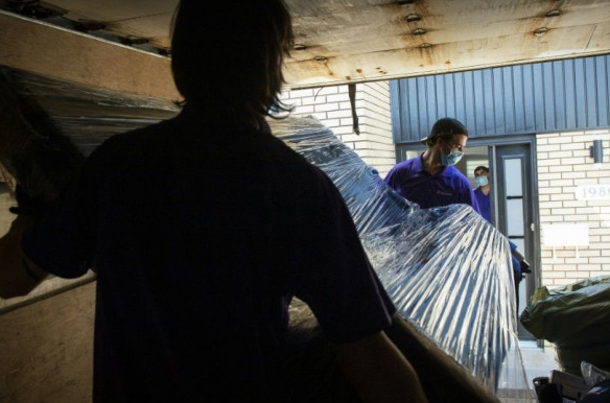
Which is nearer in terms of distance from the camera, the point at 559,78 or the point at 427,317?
the point at 427,317

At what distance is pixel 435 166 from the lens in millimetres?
4054

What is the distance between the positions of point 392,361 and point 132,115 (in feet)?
3.65

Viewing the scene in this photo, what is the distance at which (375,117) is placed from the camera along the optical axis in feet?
18.9

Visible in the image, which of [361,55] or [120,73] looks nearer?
[120,73]

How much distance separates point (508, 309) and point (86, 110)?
5.17 ft

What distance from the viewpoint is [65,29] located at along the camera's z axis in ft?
7.09

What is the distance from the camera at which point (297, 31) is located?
2.61 metres

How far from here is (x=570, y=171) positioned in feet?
20.0

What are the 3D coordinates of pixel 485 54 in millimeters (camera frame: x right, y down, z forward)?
(1156, -940, 3230)

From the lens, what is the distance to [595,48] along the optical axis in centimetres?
320

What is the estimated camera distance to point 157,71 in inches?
110

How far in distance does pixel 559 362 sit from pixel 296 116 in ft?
7.74

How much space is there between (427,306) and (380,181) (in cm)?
116

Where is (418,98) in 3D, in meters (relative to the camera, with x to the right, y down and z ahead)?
(1.50, -1.36, 6.68)

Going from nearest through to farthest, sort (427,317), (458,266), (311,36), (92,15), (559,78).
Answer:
(427,317), (458,266), (92,15), (311,36), (559,78)

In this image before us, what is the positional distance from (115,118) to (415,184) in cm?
296

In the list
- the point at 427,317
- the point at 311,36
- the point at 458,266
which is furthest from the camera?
the point at 311,36

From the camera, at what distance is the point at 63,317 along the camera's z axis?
2.05 meters

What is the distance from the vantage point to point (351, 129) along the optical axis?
4.87 metres

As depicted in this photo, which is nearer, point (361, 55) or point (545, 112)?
point (361, 55)

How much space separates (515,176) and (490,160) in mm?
375

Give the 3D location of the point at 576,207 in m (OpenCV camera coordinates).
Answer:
(3.30, 0.07, 6.11)
